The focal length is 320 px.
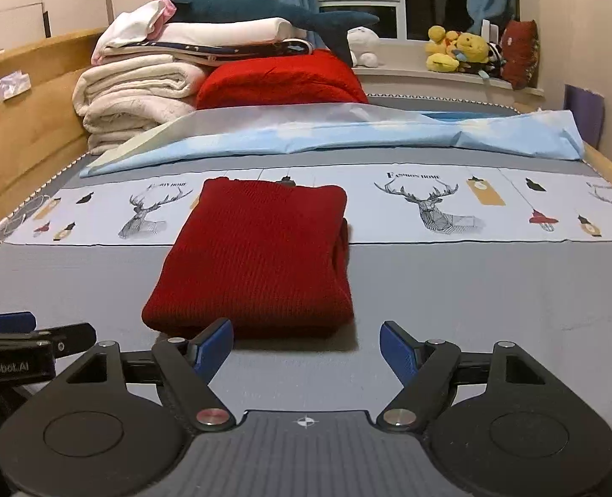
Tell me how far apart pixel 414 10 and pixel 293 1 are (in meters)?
0.890

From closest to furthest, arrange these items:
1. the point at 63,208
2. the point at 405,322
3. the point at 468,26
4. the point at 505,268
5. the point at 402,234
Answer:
the point at 405,322 → the point at 505,268 → the point at 402,234 → the point at 63,208 → the point at 468,26

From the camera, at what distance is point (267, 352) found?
0.342m

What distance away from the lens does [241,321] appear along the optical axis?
0.336m

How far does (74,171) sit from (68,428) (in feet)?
4.477

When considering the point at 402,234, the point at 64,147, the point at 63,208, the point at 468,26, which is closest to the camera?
the point at 402,234

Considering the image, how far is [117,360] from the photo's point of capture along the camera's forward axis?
72 mm

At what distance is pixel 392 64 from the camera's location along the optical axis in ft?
4.582

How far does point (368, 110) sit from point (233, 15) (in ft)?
2.185

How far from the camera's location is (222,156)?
35.20 inches

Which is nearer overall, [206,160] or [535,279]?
[535,279]

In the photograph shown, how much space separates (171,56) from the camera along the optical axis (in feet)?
3.115

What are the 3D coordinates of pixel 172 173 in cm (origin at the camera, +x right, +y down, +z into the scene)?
(-37.7, -21.3, 82.8)

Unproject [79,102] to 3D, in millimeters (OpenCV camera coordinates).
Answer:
(-998, -649, 1029)

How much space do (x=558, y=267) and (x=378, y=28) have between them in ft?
7.218

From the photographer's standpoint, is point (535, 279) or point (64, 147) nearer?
point (535, 279)

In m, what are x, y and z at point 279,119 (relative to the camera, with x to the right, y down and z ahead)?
(-0.088, -0.422, 0.982)

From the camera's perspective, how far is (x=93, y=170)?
94.1 cm

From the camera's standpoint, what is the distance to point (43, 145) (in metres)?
0.915

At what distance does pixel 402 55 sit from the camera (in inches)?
65.16

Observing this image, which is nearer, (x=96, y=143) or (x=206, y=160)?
(x=206, y=160)

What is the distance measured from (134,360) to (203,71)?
1213 millimetres

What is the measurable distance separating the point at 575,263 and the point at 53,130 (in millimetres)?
1693
